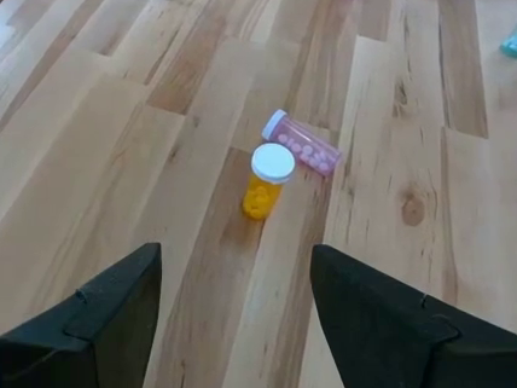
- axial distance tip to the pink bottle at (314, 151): 22 cm
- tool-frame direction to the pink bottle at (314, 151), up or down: Down
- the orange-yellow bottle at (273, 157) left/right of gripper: Right
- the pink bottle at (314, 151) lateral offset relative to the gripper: 8 cm to the right
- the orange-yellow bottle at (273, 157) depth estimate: 25 cm
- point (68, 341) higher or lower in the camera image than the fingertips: Lower
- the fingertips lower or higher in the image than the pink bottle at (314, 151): Lower
